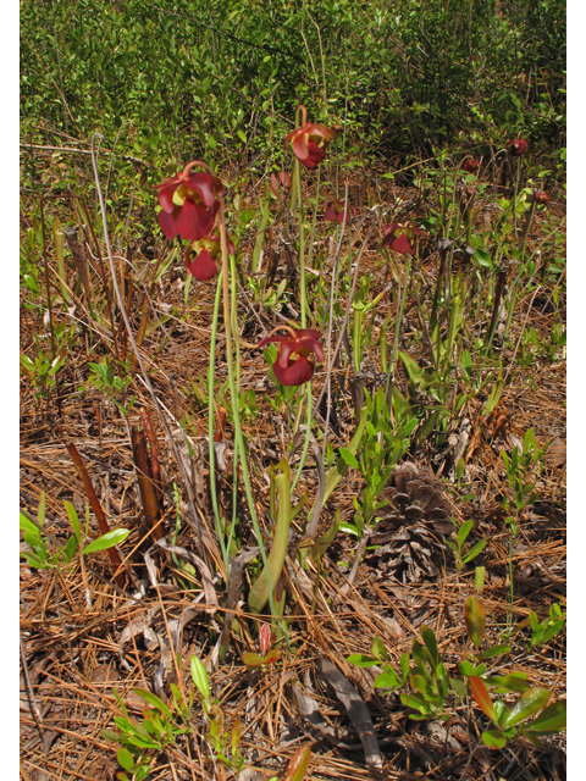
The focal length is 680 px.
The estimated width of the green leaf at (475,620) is 0.018 m.
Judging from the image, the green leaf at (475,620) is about 0.045 m long.
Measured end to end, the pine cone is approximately 0.148 m.
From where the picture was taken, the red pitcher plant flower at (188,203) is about 0.590 m away.
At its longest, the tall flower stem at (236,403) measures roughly 0.389 m.
